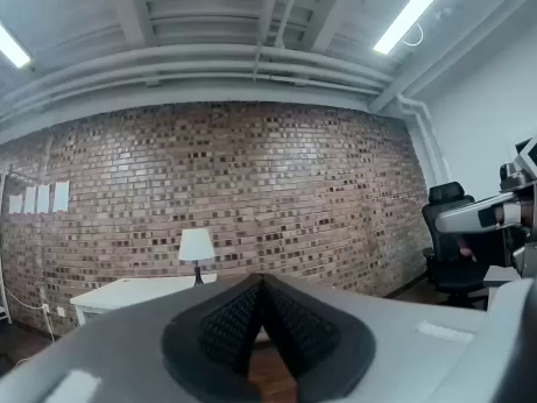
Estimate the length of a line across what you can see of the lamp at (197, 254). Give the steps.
Actual size ≈ 18.3 cm
Opposite edges: (181, 259), (213, 251)
Size in the image = √((213 - 181)² + (259 - 251)²) = 33 px
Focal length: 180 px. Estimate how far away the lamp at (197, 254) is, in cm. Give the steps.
Depth = focal length × actual size / size in the image = 180 × 18.3 / 33 = 99.8 cm
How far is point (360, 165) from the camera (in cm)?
186.8
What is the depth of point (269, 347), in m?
1.20
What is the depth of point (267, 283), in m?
0.10
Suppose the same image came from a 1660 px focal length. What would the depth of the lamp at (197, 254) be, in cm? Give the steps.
Depth = focal length × actual size / size in the image = 1660 × 18.3 / 33 = 920.5 cm
